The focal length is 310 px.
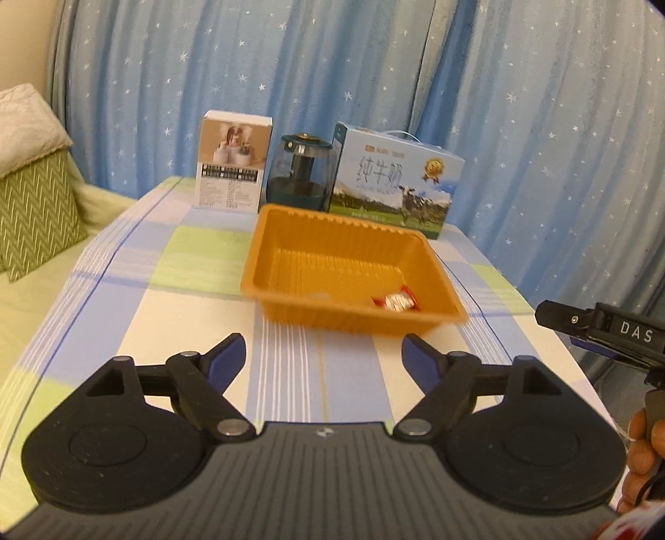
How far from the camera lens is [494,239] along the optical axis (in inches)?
35.13

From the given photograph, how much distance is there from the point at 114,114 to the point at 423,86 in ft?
3.57

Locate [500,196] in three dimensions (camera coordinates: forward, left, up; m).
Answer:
(0.809, -0.526, 0.197)

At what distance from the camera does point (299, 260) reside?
0.49 meters

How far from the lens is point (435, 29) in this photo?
583 millimetres

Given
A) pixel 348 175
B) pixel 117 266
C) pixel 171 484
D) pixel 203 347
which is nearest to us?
pixel 171 484

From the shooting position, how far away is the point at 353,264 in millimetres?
513

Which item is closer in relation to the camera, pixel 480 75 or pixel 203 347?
pixel 203 347

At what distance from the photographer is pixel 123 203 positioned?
91.9cm

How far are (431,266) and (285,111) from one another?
644 millimetres

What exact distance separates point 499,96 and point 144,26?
3.997 ft

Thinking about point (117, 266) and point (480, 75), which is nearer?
point (117, 266)

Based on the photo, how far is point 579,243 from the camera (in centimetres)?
85.0

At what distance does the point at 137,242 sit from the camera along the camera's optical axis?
17.20 inches

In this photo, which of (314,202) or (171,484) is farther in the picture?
(314,202)

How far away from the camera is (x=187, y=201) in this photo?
60.1 cm

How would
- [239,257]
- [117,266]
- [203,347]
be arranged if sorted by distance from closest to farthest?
[203,347] < [117,266] < [239,257]

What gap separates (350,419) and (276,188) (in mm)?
461

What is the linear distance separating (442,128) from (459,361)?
84.0 centimetres

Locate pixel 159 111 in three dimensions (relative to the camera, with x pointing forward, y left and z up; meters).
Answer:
(0.868, 0.569, 0.519)

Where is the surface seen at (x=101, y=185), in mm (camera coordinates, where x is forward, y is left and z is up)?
(1066, 971, 336)

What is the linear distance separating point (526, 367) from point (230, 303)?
13.98 inches

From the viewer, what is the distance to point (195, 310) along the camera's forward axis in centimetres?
35.4
